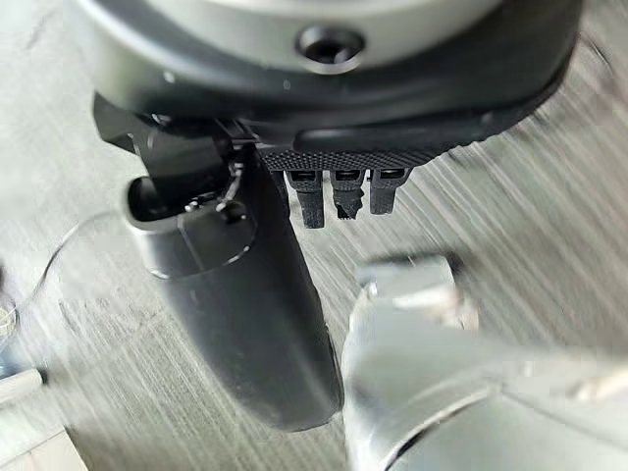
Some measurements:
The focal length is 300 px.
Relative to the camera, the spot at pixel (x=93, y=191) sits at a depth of 887 mm.
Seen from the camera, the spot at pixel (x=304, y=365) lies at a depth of 92 mm.
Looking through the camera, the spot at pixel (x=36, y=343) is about 970 mm away.
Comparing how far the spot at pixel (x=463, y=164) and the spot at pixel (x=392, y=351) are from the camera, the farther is the spot at pixel (x=463, y=164).
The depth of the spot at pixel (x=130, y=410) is 937 mm.
